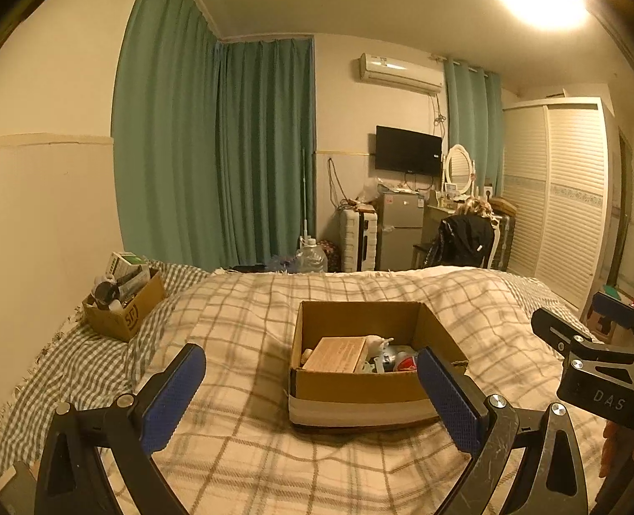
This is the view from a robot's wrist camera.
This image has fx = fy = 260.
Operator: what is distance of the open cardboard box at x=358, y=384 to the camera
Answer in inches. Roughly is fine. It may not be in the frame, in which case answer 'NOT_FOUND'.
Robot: 10 in
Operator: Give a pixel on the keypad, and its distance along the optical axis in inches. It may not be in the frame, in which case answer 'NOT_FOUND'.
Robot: NOT_FOUND
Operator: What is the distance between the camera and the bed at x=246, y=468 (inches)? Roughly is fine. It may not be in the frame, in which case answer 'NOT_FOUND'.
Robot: 7 in
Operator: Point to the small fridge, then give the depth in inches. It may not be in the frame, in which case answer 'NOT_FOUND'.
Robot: x=400, y=230, 85 in
